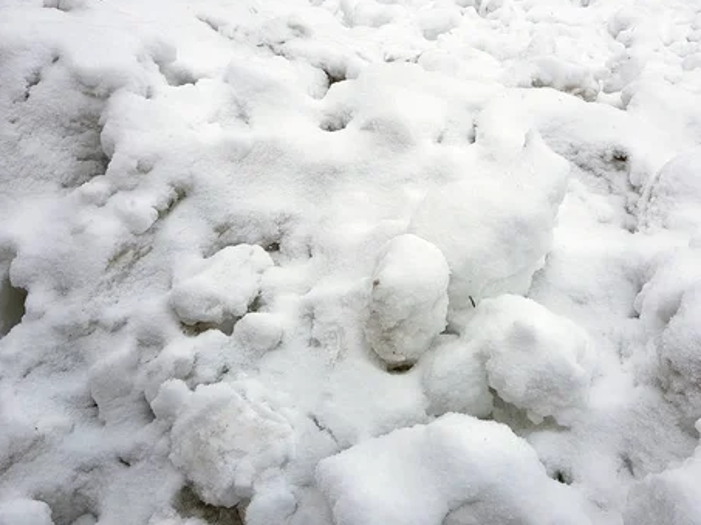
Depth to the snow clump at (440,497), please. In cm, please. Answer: Roughly 98.7 cm.
